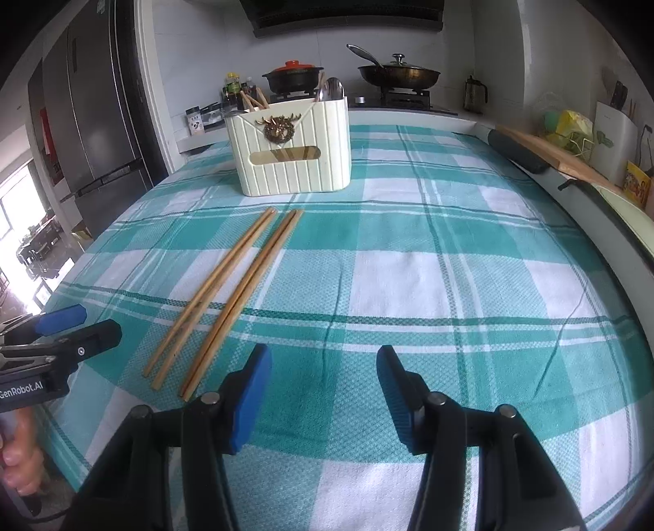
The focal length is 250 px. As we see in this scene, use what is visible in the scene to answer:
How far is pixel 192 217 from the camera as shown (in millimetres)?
329

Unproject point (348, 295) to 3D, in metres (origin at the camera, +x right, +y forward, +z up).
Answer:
(0.019, 0.193, -0.010)

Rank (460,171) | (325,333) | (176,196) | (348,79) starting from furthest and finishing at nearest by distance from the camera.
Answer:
(348,79), (176,196), (460,171), (325,333)

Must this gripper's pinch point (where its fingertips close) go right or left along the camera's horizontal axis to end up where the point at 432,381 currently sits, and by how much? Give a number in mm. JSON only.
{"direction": "right", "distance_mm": 66}

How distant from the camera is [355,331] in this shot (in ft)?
0.56

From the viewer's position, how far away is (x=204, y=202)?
0.36m

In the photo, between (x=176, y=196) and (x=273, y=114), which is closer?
(x=273, y=114)

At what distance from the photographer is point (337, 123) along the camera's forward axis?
26.3cm

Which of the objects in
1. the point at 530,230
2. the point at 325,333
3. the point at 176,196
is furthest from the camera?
the point at 176,196

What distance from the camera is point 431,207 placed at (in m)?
0.28

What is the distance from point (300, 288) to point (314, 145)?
0.19 meters

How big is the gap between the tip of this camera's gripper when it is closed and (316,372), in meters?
0.03

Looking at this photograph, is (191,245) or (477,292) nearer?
(477,292)

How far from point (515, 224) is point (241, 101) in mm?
1271

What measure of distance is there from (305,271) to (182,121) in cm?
96.4

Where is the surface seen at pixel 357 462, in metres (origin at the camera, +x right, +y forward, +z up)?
(0.018, 0.107, -0.095)

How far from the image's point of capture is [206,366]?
0.16 metres

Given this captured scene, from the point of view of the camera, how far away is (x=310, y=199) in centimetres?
31.8

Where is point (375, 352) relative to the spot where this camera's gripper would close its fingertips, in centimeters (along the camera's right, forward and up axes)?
(3.3, 2.7, -0.9)

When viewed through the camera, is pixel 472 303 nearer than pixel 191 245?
Yes

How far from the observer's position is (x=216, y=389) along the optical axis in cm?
14.5

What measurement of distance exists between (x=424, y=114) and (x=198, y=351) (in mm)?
785

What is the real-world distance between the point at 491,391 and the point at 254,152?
1.170 ft

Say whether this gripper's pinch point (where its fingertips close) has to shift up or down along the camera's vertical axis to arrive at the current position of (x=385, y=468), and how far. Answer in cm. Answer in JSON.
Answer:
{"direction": "down", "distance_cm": 6.1}

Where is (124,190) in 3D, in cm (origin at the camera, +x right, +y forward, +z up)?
(-92.4, 83.8, 42.7)

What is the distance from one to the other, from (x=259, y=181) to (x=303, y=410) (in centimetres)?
30.0

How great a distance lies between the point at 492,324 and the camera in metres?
0.16
